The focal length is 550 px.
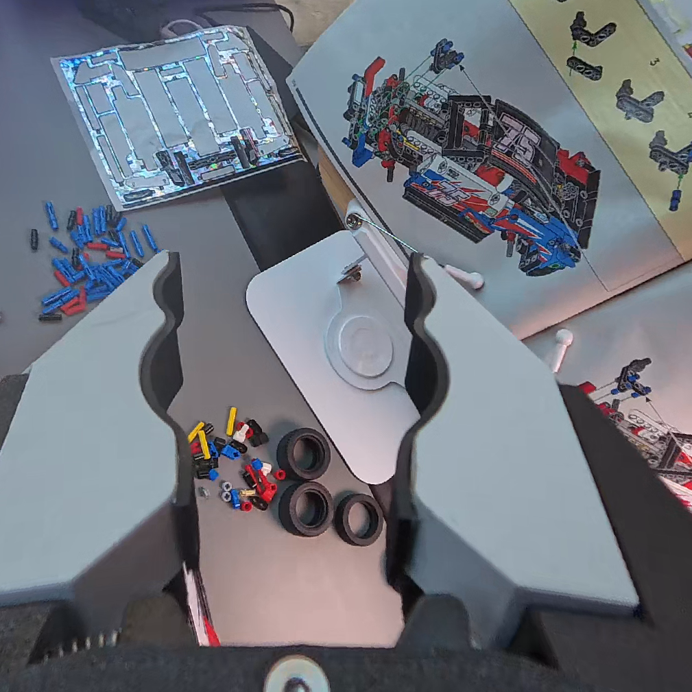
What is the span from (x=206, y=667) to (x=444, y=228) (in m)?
0.340

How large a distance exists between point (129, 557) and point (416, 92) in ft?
1.112

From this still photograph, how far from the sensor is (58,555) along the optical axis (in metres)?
0.064

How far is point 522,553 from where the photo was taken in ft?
0.228

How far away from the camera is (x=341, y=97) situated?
14.17 inches

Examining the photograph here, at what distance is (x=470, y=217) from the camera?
0.358m

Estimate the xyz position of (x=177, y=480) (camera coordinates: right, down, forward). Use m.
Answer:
(-0.023, 0.017, 0.074)

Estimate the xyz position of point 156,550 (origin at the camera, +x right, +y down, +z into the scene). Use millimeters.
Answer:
(-24, 25, 69)

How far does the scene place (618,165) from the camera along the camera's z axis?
0.311 metres

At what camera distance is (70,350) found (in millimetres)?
94

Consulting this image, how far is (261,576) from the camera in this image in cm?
44.9

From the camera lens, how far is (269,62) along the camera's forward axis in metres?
0.558

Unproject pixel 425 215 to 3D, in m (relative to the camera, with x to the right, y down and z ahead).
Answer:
(0.050, -0.090, 0.367)

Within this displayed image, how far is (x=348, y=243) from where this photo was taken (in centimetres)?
57.9
